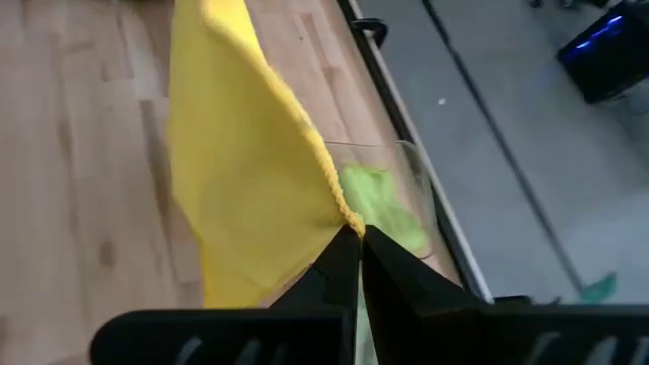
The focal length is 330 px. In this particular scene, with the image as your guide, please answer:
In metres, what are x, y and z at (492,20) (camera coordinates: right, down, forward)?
(1.213, -1.224, 2.448)

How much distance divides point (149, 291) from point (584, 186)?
2.454 meters

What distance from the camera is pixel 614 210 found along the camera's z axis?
2.041 meters

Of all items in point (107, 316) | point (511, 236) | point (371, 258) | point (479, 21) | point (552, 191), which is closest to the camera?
point (371, 258)

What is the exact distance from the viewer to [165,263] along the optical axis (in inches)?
16.37

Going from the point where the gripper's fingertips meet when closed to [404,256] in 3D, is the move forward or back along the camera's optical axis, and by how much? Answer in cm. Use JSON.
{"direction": "back", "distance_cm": 2.9}

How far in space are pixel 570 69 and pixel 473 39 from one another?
908mm

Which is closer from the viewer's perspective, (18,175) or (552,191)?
(18,175)

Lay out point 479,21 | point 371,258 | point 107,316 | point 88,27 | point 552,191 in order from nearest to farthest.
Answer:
1. point 371,258
2. point 107,316
3. point 88,27
4. point 552,191
5. point 479,21

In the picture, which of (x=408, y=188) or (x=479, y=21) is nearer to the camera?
(x=408, y=188)

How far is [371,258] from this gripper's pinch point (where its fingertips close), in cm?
2.5

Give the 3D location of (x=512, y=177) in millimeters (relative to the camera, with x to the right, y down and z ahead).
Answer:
(1050, -35, 1889)

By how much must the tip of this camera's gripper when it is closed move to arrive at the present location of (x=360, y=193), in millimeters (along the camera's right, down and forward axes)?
(30, -6, 341)

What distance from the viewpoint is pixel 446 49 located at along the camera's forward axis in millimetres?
2157

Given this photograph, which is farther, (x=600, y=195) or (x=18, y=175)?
(x=600, y=195)

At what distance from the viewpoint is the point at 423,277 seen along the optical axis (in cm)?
7.0

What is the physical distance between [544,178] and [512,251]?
0.587 meters

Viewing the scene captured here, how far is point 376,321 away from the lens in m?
0.083

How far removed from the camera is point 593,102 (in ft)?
7.922

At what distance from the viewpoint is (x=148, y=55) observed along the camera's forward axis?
518mm

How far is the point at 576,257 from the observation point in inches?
70.98

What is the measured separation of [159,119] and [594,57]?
3018 millimetres

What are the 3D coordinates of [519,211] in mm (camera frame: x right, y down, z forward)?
(1042, 151, 1804)

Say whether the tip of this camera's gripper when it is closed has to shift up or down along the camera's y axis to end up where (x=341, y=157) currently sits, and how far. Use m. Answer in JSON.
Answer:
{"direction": "up", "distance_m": 0.062}

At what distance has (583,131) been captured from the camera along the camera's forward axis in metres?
2.256

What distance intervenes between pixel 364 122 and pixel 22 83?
1.659ft

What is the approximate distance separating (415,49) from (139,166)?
1982mm
